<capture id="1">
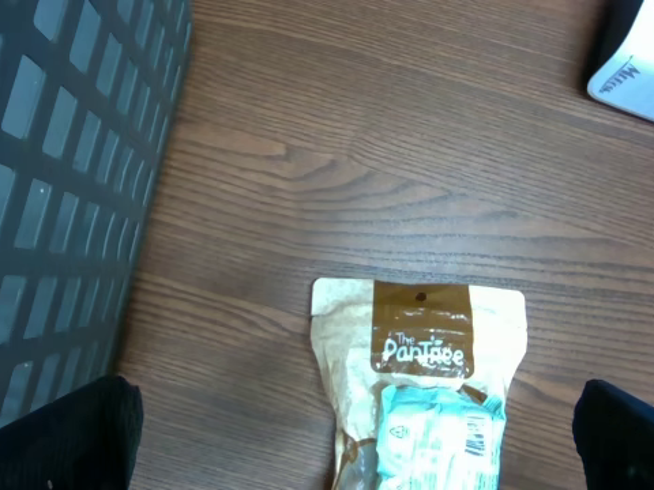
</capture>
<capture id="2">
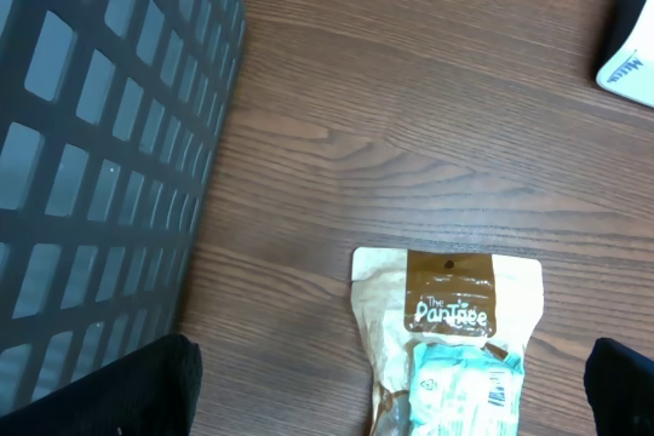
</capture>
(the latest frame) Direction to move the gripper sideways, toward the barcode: right.
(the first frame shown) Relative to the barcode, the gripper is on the left.
